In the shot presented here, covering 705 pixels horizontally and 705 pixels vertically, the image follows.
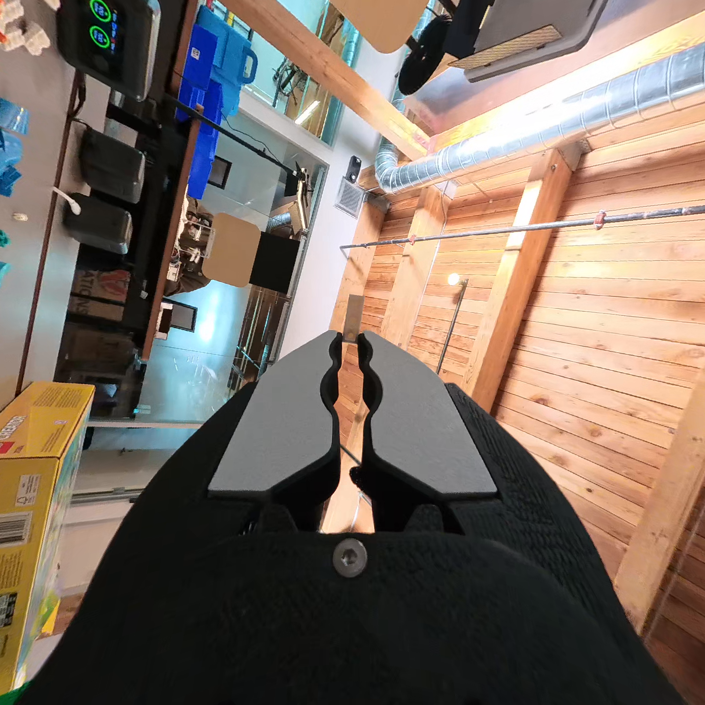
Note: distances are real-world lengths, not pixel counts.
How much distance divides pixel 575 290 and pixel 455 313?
100.5 cm

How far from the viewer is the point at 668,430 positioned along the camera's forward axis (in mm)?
1783

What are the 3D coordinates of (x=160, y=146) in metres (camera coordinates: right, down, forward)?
(-0.859, -0.923, 1.324)

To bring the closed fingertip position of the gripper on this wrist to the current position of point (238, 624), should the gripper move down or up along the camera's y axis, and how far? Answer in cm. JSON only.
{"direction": "down", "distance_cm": 4.7}

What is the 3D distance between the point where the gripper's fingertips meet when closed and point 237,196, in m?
4.017

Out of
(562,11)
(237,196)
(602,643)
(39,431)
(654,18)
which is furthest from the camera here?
(237,196)

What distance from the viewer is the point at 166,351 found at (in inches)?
136.94

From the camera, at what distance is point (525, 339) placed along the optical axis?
2.547 metres

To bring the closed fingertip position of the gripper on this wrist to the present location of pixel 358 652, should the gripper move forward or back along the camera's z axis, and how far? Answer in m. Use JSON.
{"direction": "back", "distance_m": 0.104}

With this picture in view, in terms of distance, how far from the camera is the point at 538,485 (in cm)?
6.5

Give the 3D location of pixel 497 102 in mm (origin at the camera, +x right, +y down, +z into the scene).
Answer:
(1215, -2096, 2481)

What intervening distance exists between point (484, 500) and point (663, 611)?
9.097 feet

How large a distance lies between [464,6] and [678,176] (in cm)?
229.7

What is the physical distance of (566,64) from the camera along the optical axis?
204.5cm

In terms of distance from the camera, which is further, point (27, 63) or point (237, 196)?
point (237, 196)

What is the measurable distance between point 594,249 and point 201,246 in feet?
9.010

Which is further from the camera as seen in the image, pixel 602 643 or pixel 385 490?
pixel 385 490

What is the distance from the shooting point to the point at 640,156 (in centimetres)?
213.6

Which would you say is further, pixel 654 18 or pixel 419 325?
pixel 419 325

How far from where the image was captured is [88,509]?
3.365 metres

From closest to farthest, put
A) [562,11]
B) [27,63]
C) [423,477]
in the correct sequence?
[423,477] < [27,63] < [562,11]

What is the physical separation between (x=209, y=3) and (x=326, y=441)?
671.5 centimetres

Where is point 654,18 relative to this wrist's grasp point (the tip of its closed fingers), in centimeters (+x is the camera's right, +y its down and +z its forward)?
(171.8, -189.0, 153.5)

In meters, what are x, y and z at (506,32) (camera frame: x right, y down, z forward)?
(0.346, -0.717, 0.664)

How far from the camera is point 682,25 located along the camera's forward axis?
1594 millimetres

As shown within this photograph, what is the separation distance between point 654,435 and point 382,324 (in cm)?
240.1

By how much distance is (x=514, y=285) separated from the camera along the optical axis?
2418 millimetres
